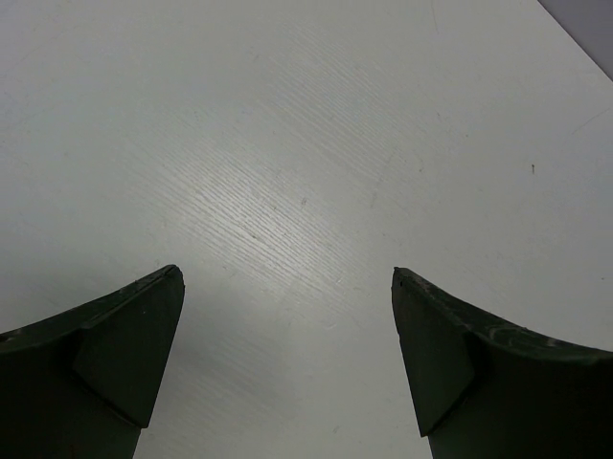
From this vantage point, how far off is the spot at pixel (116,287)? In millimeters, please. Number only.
267
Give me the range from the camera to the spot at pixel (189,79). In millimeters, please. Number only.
293
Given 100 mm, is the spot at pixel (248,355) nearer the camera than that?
No
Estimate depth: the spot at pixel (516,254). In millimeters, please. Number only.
379
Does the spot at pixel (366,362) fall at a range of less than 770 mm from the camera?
Yes
